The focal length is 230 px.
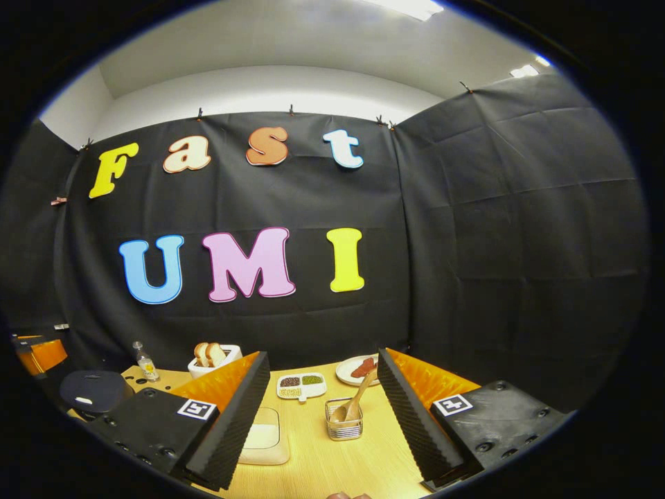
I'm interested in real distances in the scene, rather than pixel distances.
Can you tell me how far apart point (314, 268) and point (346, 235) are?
22.8 centimetres

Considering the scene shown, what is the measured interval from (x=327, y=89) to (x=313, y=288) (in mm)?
1567

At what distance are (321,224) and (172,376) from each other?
39.63 inches

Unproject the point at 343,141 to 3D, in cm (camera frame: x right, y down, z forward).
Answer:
(6.8, -69.9, 112.9)

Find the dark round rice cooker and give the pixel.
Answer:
(93, 389)

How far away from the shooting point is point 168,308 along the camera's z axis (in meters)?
0.696

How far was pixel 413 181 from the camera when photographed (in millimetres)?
1159

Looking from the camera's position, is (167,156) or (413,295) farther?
(413,295)

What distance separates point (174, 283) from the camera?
726mm

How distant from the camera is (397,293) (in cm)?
107.0

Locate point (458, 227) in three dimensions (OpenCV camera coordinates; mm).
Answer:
(594, -119, 926)

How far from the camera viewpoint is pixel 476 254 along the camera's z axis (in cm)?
84.2

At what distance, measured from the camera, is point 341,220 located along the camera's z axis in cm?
102.6

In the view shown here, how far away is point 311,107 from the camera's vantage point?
113.8 cm

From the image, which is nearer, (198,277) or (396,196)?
(198,277)

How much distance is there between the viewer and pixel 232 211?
2.782 ft

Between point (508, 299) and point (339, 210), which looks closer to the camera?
point (508, 299)

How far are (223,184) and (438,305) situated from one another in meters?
1.180
